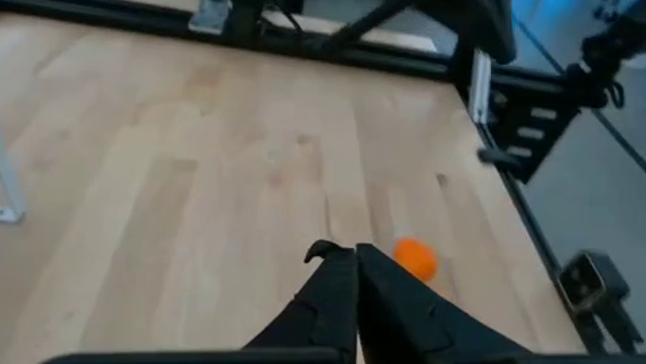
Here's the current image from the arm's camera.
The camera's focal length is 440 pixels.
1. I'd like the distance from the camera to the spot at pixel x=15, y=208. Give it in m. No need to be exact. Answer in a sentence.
Looking through the camera, the spot at pixel x=15, y=208 is about 0.36 m away.
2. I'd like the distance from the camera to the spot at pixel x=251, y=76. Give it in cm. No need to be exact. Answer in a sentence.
From the lens, the spot at pixel x=251, y=76 is about 63 cm away.
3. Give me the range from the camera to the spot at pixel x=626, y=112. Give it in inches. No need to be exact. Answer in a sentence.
Relative to the camera, the spot at pixel x=626, y=112 sits at a depth of 108 in.
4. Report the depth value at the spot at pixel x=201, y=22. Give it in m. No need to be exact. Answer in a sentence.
From the viewpoint of this photo, the spot at pixel x=201, y=22 is 0.68 m away.
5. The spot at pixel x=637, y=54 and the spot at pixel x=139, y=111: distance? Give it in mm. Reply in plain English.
Straight-line distance, the spot at pixel x=637, y=54 to the spot at pixel x=139, y=111: 763 mm.
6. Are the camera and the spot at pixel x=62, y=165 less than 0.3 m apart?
no
